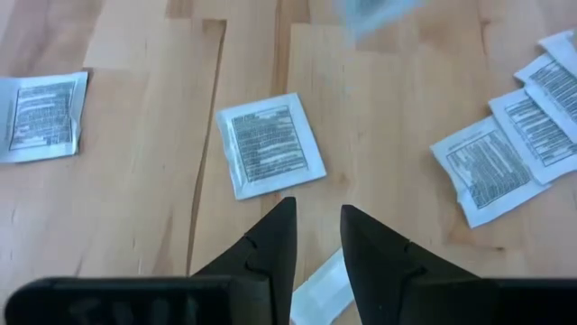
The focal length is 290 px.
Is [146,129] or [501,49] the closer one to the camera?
[146,129]

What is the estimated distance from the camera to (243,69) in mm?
184

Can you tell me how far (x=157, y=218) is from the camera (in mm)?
154

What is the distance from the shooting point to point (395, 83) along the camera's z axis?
18.3cm

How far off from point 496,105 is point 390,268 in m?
0.16

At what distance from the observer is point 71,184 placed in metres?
0.16

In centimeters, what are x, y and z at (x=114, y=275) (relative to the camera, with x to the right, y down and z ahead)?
(-8.8, 5.5, 14.4)

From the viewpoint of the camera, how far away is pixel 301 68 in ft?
0.61

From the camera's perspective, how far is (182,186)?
15.9 cm

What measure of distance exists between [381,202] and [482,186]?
0.06 meters

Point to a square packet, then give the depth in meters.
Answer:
(269,143), 0.168 meters

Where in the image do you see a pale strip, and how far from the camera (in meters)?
(317,291), 0.144 meters

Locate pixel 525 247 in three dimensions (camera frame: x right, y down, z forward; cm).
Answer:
(12.4, 4.4, 15.3)

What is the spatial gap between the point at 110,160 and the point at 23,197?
4.7 centimetres

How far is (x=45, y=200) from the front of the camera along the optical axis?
155 mm

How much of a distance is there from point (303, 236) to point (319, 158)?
0.144 ft

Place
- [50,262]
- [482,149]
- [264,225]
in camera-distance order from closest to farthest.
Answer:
[264,225] < [50,262] < [482,149]

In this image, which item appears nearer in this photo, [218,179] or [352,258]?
[352,258]

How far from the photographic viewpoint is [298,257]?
0.15m
